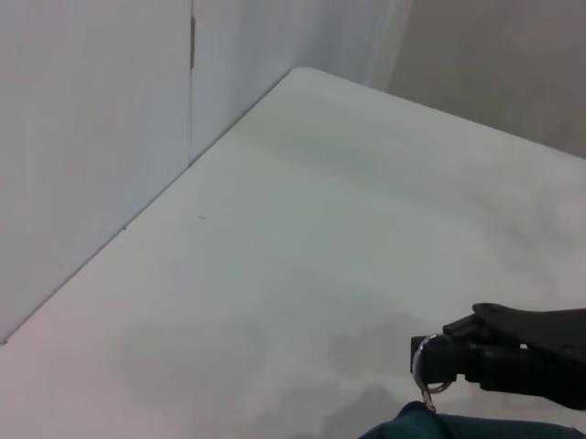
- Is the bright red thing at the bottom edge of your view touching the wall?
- The thing at the bottom edge is dark teal, not red, and it isn't touching the wall.
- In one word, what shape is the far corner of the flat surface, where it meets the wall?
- Rounded
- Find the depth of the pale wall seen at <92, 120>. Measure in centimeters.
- 36.2 cm.
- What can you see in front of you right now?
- A mostly bare white surface sits against a pale wall, with a black mechanical part holding or touching a shiny curved metal piece at the lower right and something dark teal along the bottom edge.
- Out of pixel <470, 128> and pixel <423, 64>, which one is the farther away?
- Pixel <423, 64>.
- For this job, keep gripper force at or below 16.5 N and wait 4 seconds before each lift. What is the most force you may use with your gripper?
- 16.5 N
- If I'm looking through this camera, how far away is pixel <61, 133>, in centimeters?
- 33.9 cm.
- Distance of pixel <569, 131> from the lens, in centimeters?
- 117.6 cm.
